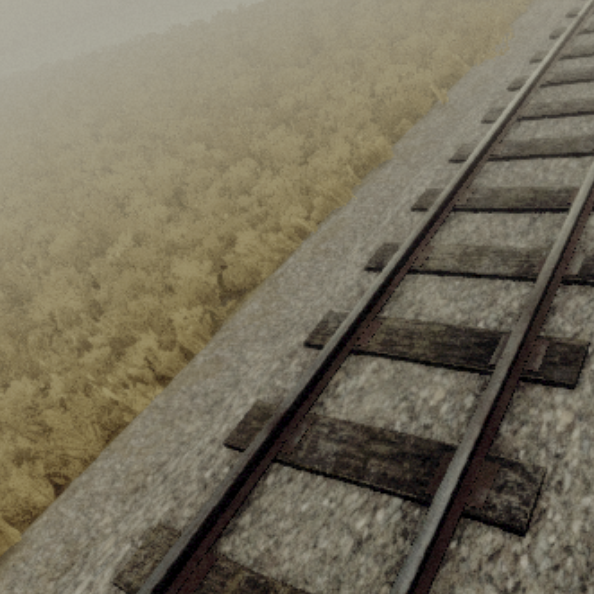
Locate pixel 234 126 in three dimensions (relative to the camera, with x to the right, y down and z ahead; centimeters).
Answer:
(-129, -378, 1335)

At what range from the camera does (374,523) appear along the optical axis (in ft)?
12.1

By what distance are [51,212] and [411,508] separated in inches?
416

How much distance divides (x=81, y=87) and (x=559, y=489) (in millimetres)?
26864

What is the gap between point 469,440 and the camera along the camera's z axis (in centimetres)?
362

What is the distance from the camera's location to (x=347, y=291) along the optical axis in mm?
5996

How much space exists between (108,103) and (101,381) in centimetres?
1689

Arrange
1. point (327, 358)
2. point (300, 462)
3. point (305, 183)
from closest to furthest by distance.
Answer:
1. point (300, 462)
2. point (327, 358)
3. point (305, 183)

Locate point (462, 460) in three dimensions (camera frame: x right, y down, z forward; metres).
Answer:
(1.07, 1.05, 3.52)

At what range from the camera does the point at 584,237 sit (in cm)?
526

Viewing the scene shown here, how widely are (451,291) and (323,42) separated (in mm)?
15395

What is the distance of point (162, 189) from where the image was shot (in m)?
10.9

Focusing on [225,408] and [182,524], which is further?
[225,408]

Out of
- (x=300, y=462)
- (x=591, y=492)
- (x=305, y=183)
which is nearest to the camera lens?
(x=591, y=492)

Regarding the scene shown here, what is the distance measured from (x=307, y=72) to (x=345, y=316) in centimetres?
1171

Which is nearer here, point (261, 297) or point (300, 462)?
point (300, 462)

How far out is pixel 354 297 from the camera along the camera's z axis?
5859mm

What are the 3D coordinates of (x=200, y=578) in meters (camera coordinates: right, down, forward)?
(-0.60, 1.84, 3.78)

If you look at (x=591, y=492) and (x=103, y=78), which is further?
(x=103, y=78)

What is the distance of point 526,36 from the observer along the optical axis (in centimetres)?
1150

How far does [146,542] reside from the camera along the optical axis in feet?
13.8

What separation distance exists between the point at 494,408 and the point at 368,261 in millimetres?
2663
